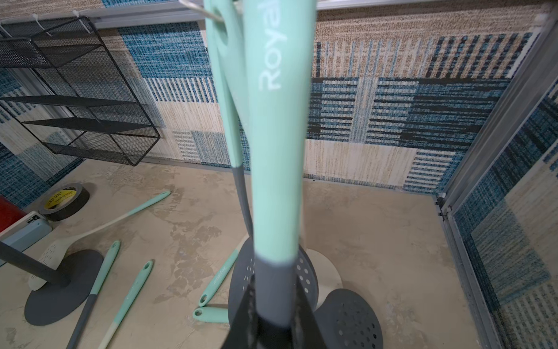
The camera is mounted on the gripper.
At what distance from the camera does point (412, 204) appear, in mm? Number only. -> 490
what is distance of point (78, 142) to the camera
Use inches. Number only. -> 28.6
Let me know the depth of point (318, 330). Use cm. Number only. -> 6.7
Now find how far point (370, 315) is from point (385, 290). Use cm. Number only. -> 6.3
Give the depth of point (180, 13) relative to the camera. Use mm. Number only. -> 373
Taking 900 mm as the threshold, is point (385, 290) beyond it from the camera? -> No.
